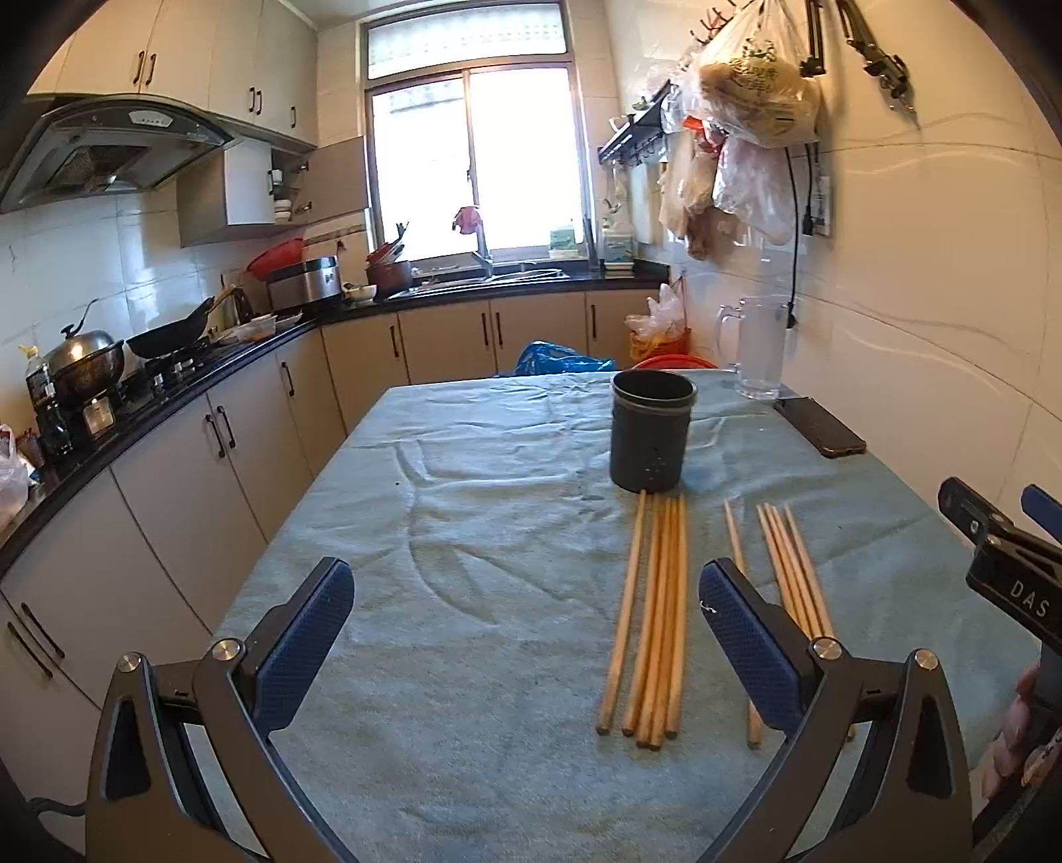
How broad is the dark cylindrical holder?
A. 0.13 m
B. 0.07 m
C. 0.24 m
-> B
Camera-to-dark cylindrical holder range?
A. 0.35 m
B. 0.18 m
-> A
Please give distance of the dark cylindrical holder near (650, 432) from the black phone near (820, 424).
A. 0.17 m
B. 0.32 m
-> B
